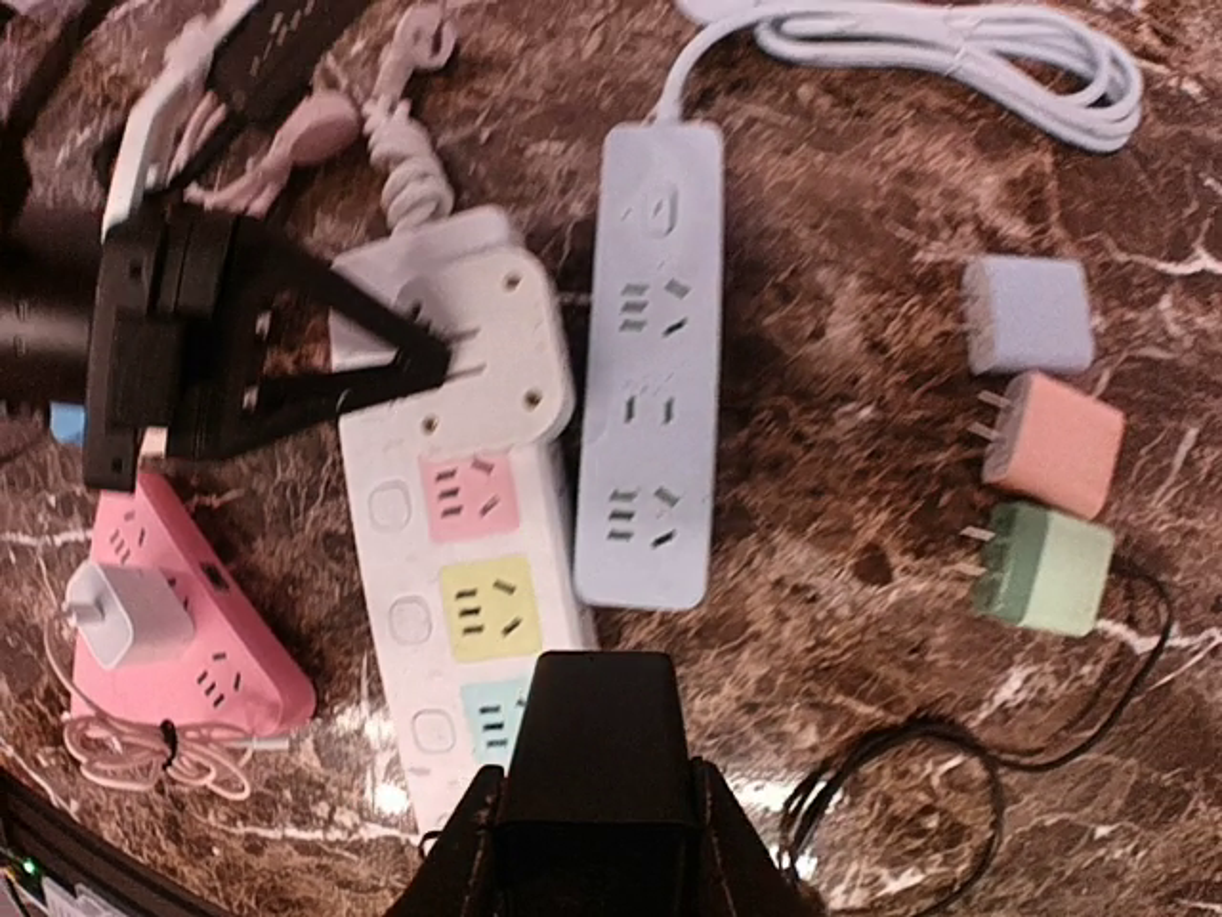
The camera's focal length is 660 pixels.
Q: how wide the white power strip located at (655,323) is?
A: 4.3 cm
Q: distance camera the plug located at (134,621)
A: 20.3 cm
